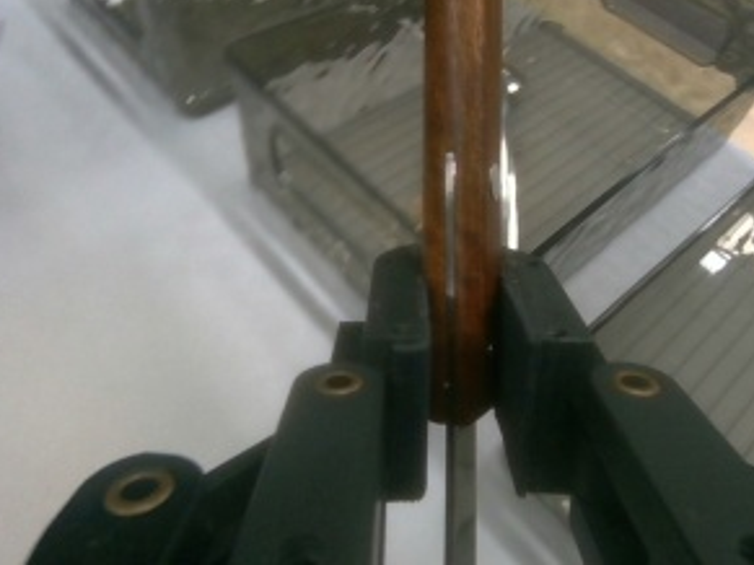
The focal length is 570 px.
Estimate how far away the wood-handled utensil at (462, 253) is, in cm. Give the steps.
Actual size ≈ 1.2 cm
Edge pixels: (423, 253), (498, 253)
Size in the image = 498 - 423 = 75 px
Depth = focal length * actual size / size in the image = 570 * 1.2 / 75 = 9.1 cm
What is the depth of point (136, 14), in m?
0.278
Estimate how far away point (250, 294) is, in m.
0.253
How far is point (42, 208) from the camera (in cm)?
26.7
